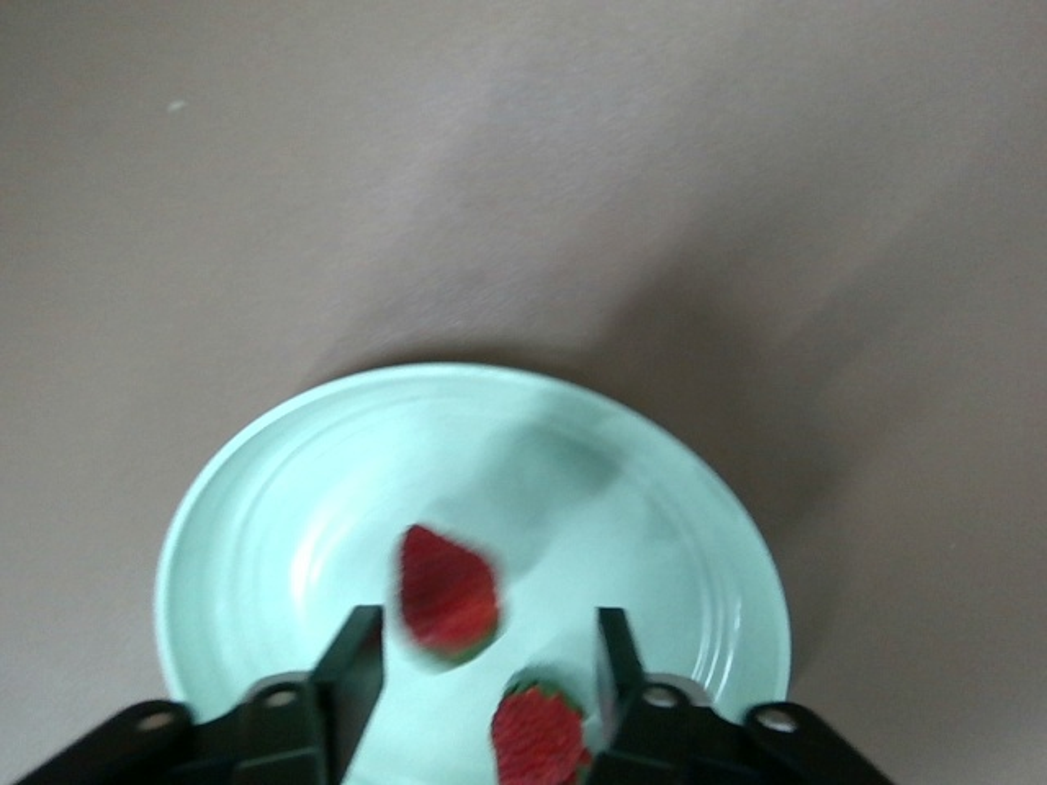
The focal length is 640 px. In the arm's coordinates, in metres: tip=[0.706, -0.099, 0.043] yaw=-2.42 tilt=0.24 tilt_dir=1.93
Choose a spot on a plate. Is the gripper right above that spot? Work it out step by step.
Plate: at (594, 511)
Where the gripper would land: (501, 579)
Error right in the picture ~ 0.028 m
Error up in the picture ~ 0.014 m
Picture right, in the arm's axes = (cos(yaw), sin(yaw)) = (cos(-2.42), sin(-2.42)) = (-0.751, -0.661)
Picture up, in the arm's axes = (-sin(yaw), cos(yaw)) = (0.661, -0.751)
Move = error right * picture right + error up * picture up = 0.028 * (-0.751, -0.661) + 0.014 * (0.661, -0.751) = (-0.012, -0.029) m
Goal = tip + move = (0.706, -0.099) + (-0.012, -0.029) = (0.694, -0.128) m
Distance to move = sqrt((-0.012)**2 + (-0.029)**2) = 0.031 m
Lined up (within 0.02 m)? 0.031 >= 0.02, so no
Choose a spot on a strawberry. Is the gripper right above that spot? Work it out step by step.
Strawberry: at (449, 601)
Where the gripper would land: (501, 579)
Error right in the picture ~ -0.014 m
Error up in the picture ~ -0.001 m
Picture right, in the arm's axes = (cos(yaw), sin(yaw)) = (cos(-2.42), sin(-2.42)) = (-0.751, -0.661)
Picture up, in the arm's axes = (-sin(yaw), cos(yaw)) = (0.661, -0.751)
Move = error right * picture right + error up * picture up = -0.014 * (-0.751, -0.661) + (-0.001) * (0.661, -0.751) = (0.010, 0.010) m
Goal = tip + move = (0.706, -0.099) + (0.010, 0.010) = (0.716, -0.089) m
Distance to move = sqrt(0.010**2 + 0.010**2) = 0.014 m
Lined up (within 0.02 m)? 0.014 < 0.02, so yes
